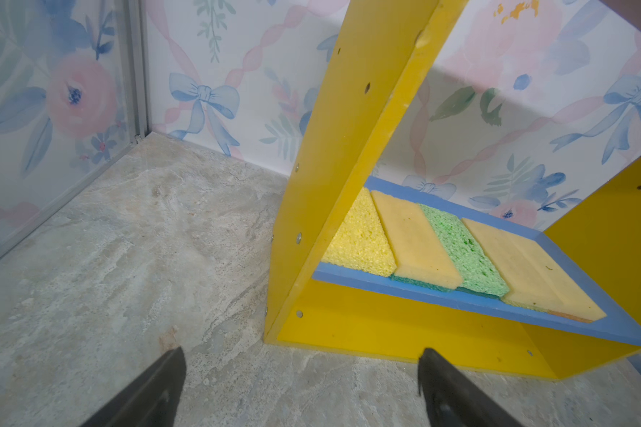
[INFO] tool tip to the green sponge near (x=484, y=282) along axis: 0.13 metres
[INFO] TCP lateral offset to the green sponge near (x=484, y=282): right 0.19 metres
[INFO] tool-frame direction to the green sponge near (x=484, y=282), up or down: down
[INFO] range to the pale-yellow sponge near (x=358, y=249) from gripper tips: 0.14 metres
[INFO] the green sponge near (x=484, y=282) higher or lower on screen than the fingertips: higher
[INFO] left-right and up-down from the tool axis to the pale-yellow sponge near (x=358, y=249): right 0.06 metres, then down 0.03 metres
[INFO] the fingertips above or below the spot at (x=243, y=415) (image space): above
